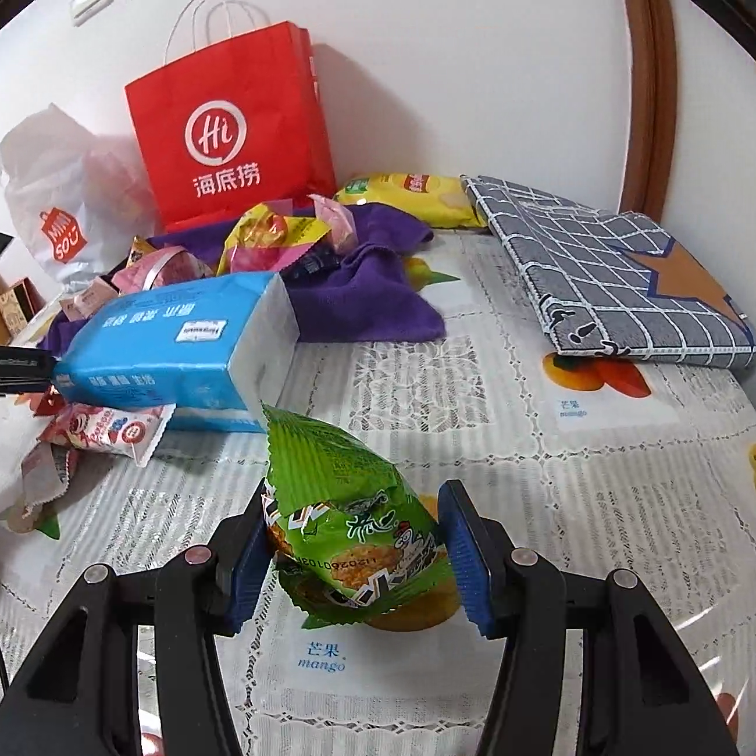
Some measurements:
### Work out the camera-relative left/right, up/down and forward/back move that takes the green packet at <359, 544> to the spot where the blue tissue pack at <210, 348> is.
A: right by 70 mm / down by 60 mm / forward by 69 mm B: left by 70 mm / down by 60 mm / forward by 69 mm C: right by 70 mm / up by 60 mm / forward by 69 mm D: left by 70 mm / up by 60 mm / forward by 69 mm
D

### Is the green packet at <359, 544> wider than 20 mm in width?
A: No B: Yes
B

### To land on the red paper bag at <229, 124>, should the green packet at <359, 544> move up or down on screen?
A: up B: down
A

### To end up at the blue tissue pack at <210, 348>, does the red paper bag at <229, 124> have to move farther from the camera or closer to it?
A: closer B: farther
A

